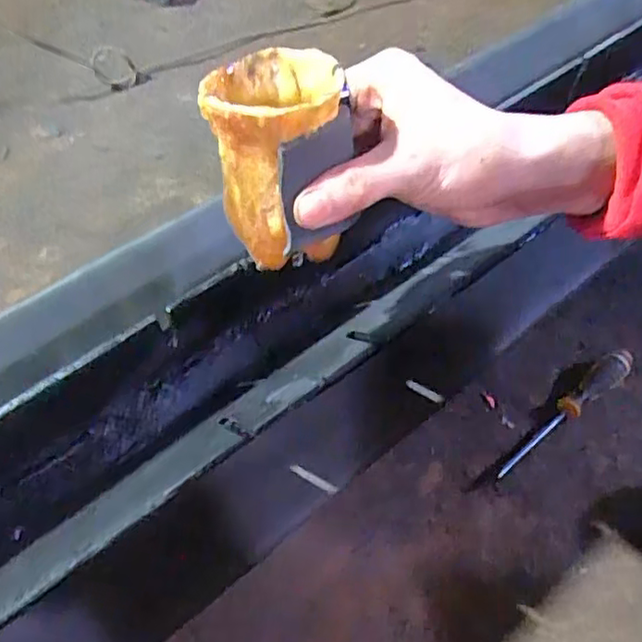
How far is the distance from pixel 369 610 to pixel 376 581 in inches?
1.07

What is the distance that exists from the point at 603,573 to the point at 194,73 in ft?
2.966

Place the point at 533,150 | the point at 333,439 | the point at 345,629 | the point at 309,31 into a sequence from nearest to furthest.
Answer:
the point at 533,150 → the point at 333,439 → the point at 345,629 → the point at 309,31

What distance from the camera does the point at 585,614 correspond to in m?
0.575

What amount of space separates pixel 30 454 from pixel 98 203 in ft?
1.953

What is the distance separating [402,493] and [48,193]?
24.99 inches

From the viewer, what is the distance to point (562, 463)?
0.662 metres

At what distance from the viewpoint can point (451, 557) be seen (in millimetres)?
609

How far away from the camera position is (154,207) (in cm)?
86.4

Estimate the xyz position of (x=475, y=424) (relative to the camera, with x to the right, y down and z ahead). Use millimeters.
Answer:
(169, 113, 683)

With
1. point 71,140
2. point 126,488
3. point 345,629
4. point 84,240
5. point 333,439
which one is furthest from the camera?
point 71,140

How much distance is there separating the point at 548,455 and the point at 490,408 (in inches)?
3.00

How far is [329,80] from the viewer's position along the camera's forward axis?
273mm

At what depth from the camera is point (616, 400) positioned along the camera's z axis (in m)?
0.696

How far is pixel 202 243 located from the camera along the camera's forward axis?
41.8cm

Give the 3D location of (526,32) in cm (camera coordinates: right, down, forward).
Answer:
(18.1, -25.4, 56.8)

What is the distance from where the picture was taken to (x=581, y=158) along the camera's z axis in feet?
0.976

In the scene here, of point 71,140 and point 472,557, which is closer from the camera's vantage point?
point 472,557

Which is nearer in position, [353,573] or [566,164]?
[566,164]

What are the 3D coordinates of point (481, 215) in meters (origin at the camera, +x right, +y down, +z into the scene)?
(0.078, -0.052, 0.311)

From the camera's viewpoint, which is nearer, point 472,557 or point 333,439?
point 333,439

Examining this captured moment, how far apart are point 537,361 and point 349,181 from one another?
530 mm

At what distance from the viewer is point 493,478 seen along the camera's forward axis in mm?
647
